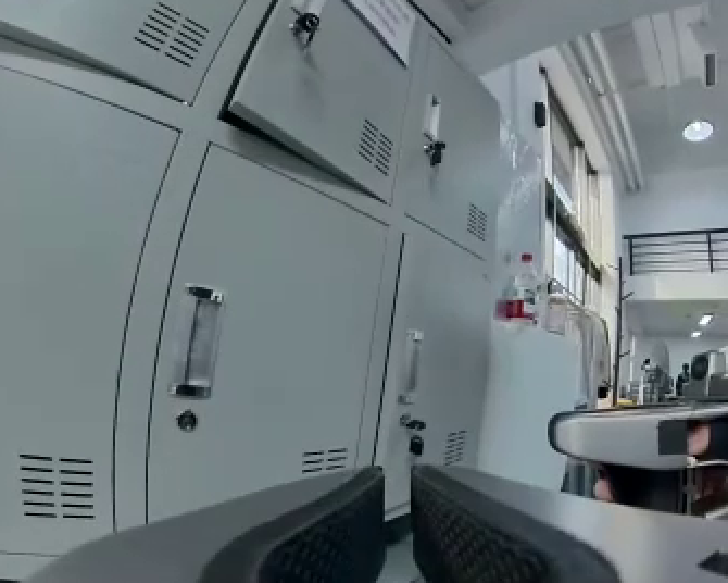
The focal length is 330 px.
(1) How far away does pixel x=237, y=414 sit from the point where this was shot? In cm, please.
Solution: Maybe 32.1 centimetres.
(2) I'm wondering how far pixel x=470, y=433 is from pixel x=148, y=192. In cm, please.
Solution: About 64.1 centimetres, straight-line.
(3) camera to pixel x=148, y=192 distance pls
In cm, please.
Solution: 27.6 centimetres, roughly.
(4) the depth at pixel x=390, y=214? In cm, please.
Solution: It's 47.3 centimetres away.
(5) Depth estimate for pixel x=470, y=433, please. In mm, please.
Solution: 593 millimetres.
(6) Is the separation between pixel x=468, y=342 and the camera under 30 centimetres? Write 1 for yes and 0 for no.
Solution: 0
